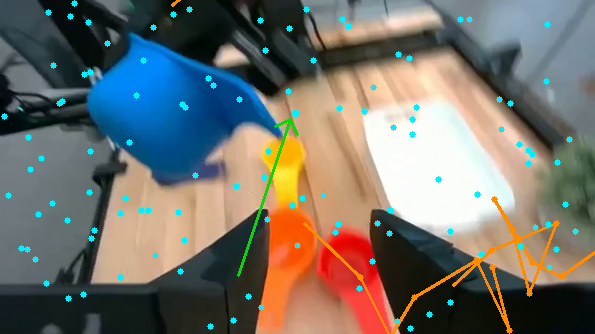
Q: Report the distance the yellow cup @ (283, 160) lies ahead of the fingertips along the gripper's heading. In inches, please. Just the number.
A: 14.8
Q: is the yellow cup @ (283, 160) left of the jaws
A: Yes.
